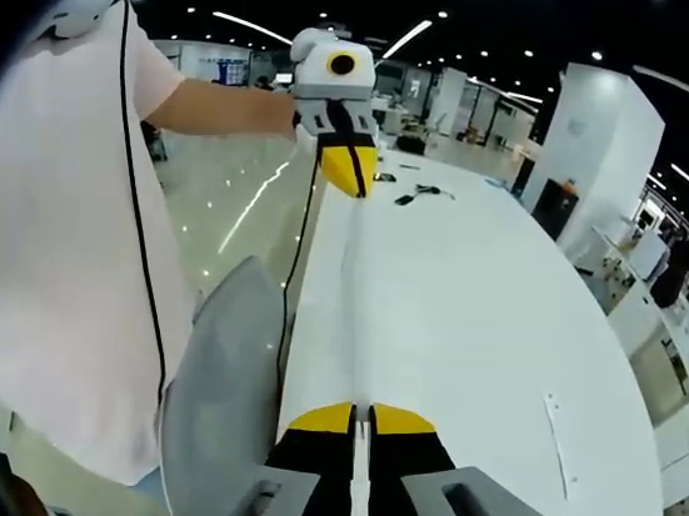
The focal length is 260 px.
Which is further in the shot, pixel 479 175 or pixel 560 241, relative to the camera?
pixel 560 241

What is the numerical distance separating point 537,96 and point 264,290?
7.094 meters

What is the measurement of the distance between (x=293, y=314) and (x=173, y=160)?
16.369 feet

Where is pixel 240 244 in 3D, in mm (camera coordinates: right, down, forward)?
(-986, -142, 2383)

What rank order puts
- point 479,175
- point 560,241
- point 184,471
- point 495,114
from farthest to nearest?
point 495,114, point 560,241, point 479,175, point 184,471

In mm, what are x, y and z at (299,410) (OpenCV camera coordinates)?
(-78, 251, 383)

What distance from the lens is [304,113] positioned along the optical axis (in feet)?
0.736

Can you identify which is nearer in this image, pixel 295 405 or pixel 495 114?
pixel 295 405

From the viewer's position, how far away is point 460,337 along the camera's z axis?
0.545 metres

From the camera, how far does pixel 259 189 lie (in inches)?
130.11

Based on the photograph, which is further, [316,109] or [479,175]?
[479,175]

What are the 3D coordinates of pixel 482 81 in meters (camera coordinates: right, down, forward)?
(3.402, -4.656, 5.007)

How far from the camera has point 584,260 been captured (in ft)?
7.196

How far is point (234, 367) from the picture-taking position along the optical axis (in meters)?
0.353

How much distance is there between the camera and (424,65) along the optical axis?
17.107 ft

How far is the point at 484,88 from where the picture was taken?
507.8cm

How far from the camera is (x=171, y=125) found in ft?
1.078

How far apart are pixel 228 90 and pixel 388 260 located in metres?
0.573

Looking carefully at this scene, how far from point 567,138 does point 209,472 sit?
3.720 metres

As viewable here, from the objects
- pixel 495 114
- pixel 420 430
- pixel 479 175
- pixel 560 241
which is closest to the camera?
pixel 420 430

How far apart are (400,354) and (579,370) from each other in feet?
1.862

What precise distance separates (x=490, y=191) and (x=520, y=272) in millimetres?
858

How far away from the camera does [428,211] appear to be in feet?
3.341
